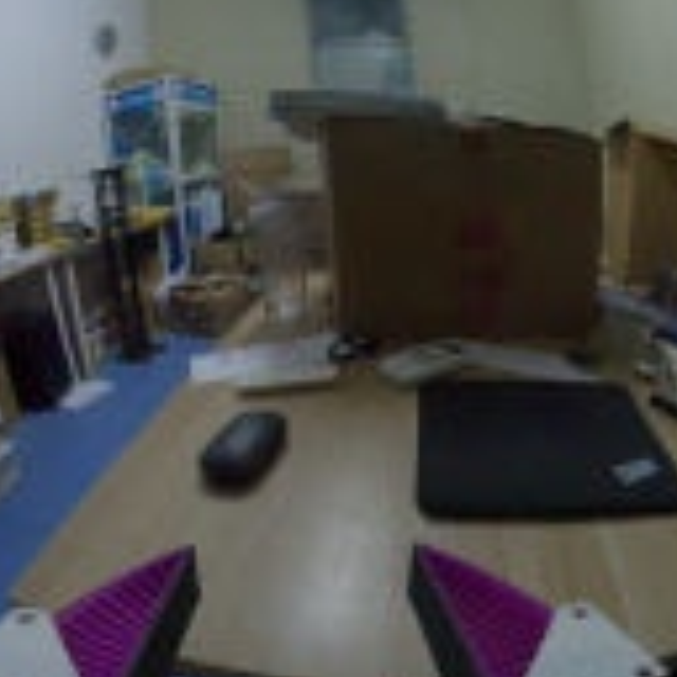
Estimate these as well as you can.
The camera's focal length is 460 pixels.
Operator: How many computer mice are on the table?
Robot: One.
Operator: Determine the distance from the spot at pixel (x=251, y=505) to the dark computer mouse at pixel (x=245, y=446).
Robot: About 0.05 meters.
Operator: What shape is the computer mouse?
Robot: It is a rounded oval.
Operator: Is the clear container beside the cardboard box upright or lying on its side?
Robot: The clear container is standing upright.
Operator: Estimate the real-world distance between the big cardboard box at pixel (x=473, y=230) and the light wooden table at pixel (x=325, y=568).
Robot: About 0.48 meters.
